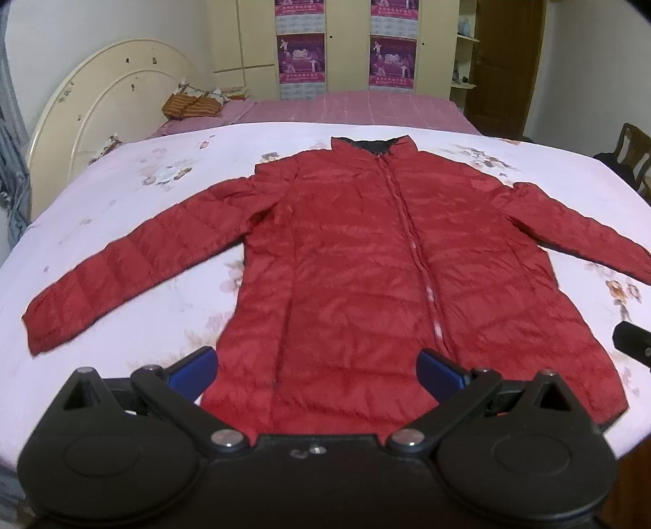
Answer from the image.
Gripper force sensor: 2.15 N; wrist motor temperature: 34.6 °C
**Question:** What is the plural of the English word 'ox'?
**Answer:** Oxen

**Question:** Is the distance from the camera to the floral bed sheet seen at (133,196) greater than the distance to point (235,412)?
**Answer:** yes

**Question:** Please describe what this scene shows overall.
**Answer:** A red quilted jacket is spread out on a bed with a pale floral sheet in a bedroom. Behind it are a curved cream headboard, a bed with a pink cover, and cream cupboards with pink posters or calendars on them. A black gripper with blue pads is visible at the bottom of the view.

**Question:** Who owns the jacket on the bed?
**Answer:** The photo can't show who owns the jacket.

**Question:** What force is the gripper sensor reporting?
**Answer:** 2.15 N

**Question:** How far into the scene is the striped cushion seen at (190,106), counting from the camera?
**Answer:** 1561 mm

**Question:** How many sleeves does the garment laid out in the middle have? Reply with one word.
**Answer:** Two

